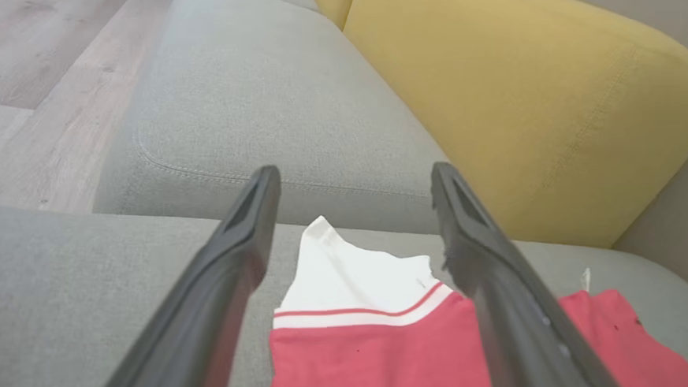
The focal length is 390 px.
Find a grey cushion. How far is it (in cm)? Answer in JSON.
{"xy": [262, 93], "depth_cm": 63.1}
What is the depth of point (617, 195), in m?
0.647
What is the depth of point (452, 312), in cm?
31.9
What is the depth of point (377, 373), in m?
0.254
